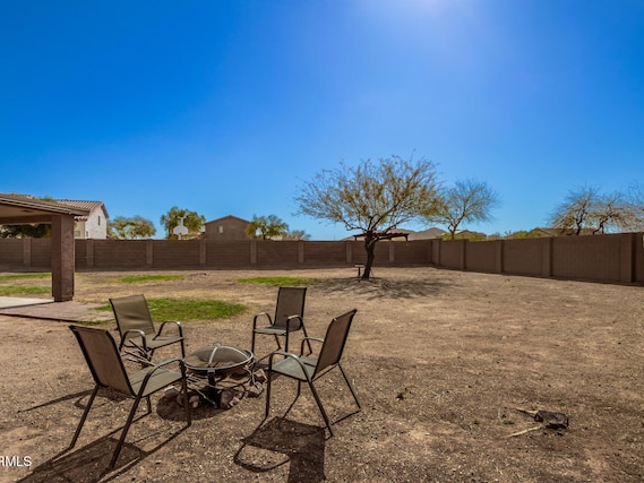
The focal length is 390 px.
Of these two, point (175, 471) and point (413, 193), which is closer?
point (175, 471)

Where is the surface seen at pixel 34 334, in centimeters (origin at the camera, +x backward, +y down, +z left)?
(-639, 156, 482)

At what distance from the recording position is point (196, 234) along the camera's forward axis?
4928cm

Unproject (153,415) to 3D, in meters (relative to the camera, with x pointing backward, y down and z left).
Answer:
(-3.37, 1.53, 1.48)

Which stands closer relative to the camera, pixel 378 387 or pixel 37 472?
pixel 37 472

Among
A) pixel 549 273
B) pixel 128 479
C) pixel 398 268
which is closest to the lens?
pixel 128 479

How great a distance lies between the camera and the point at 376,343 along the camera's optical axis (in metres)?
6.00

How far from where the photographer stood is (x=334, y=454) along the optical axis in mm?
2807

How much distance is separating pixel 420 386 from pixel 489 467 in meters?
1.49

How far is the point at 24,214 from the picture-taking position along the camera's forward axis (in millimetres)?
10054

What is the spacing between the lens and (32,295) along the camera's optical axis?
11364 millimetres

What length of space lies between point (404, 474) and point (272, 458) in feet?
2.99

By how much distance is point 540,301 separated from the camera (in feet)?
34.2

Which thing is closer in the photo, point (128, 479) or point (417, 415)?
point (128, 479)

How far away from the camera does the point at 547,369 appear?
15.6 feet

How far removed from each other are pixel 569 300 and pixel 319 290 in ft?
24.2

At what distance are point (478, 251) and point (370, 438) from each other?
21579 mm

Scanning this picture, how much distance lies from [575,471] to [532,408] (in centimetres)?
99

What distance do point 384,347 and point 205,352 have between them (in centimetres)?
293

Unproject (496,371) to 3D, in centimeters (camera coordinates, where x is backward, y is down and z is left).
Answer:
(-465, 155, -207)

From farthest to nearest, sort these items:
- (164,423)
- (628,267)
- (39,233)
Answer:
(39,233) > (628,267) > (164,423)

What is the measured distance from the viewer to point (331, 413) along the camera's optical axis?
11.4 ft

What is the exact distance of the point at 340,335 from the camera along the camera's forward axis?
334 centimetres
